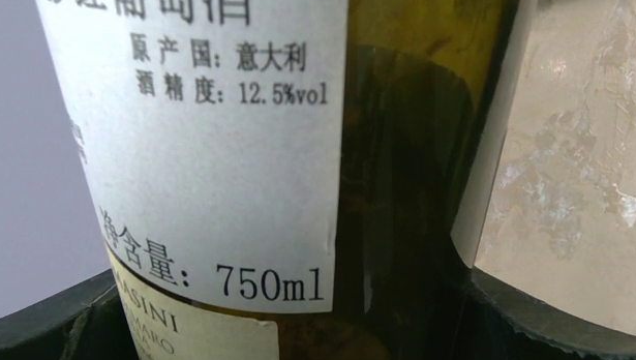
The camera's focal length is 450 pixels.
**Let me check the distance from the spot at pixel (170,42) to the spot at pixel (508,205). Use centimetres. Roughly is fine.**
41 cm

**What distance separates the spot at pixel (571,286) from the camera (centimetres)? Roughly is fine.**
35 cm

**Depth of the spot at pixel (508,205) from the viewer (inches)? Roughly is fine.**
16 in

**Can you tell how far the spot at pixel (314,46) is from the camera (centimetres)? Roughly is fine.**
5 cm

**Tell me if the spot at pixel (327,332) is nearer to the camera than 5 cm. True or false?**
False

